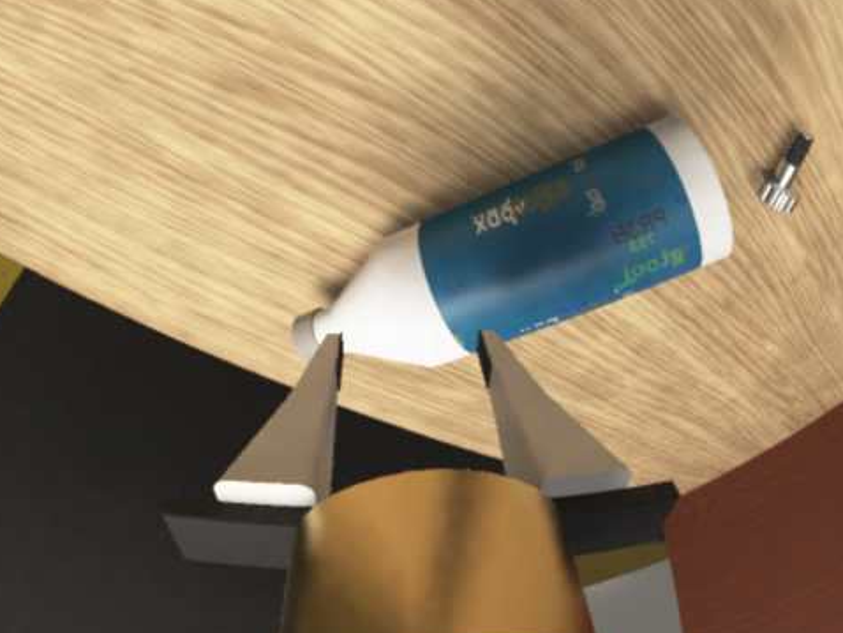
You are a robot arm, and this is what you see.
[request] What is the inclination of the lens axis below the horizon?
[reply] 41 deg.
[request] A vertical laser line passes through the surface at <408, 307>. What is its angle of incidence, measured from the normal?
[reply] 40 deg.
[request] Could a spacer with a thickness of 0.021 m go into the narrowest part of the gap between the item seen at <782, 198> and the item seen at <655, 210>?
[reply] Yes.
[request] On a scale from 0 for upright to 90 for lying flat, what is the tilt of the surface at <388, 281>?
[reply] 26 deg.
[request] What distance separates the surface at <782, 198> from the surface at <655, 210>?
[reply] 0.109 m.
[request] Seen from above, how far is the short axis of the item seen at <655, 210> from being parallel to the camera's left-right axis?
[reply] 63 deg.
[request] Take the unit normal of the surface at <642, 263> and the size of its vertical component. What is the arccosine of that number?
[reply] 6 deg.
